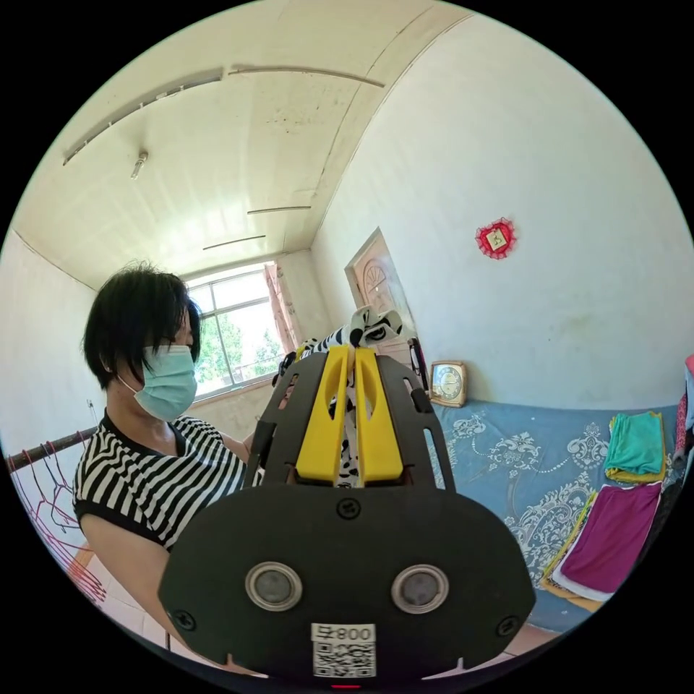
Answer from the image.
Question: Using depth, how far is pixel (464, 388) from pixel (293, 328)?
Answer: 2.50 meters

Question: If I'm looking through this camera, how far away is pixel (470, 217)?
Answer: 0.86 meters

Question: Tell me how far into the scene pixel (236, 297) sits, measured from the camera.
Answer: 3.10 meters

